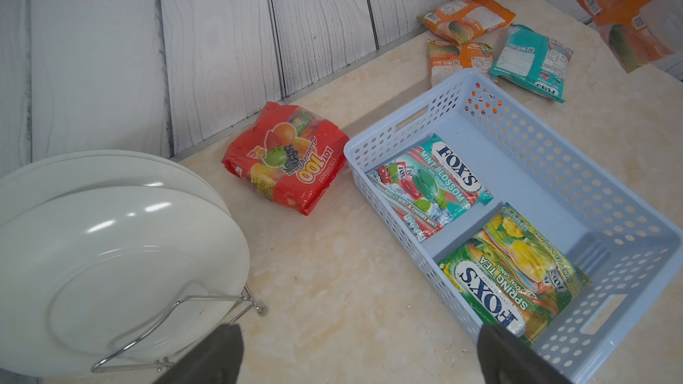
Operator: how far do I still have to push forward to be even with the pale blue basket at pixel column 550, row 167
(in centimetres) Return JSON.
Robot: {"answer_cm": 27}
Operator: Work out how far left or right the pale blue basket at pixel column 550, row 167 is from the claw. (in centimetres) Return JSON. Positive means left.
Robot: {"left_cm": -28}
